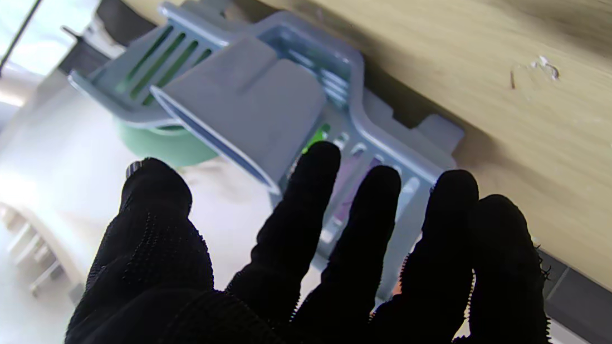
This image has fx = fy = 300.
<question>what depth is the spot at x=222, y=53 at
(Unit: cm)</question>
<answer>Looks like 27.8cm.</answer>
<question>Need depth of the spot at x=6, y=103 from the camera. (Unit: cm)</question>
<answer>Close to 218.1cm.</answer>
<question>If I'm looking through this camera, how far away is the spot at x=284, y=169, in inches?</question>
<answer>Roughly 10.8in.</answer>
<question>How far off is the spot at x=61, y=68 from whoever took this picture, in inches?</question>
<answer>Looks like 42.3in.</answer>
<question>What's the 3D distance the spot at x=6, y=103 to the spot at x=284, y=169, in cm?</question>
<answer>~289.2cm</answer>
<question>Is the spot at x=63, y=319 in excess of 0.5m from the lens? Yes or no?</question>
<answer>yes</answer>
